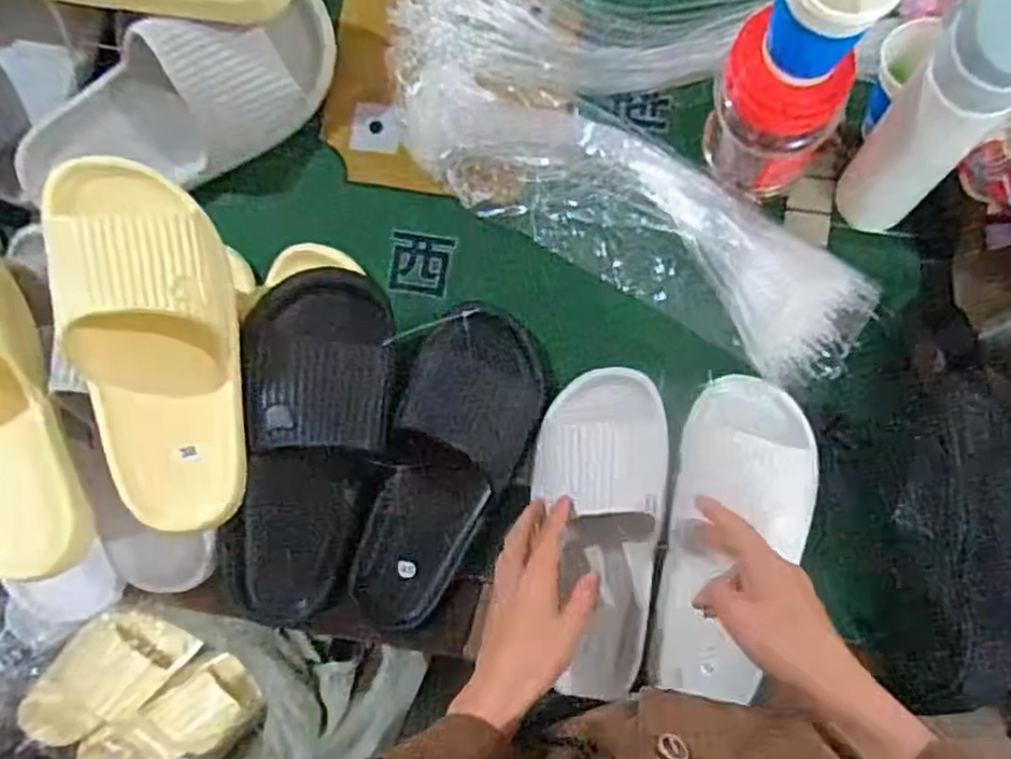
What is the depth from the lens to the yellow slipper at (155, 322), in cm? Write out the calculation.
Edge pixels: (127, 161), (173, 532)
Real span across the view: about 25.1 cm
Span in the image = sqrt((173 - 127)^2 + (532 - 161)^2) = 374 px
Focal length: about 730 px
Distance = focal length * real span / span in the image = 730 * 25.1 / 374 = 49.0 cm
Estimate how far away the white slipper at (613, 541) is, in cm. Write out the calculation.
Edge pixels: (609, 367), (590, 700)
Real span across the view: about 26.8 cm
Span in the image = sqrt((609 - 590)^2 + (700 - 367)^2) = 334 px
Distance = focal length * real span / span in the image = 730 * 26.8 / 334 = 58.6 cm
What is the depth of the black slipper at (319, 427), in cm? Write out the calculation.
Edge pixels: (324, 268), (286, 629)
Real span across the view: about 28.2 cm
Span in the image = sqrt((324 - 286)^2 + (629 - 268)^2) = 363 px
Distance = focal length * real span / span in the image = 730 * 28.2 / 363 = 56.7 cm
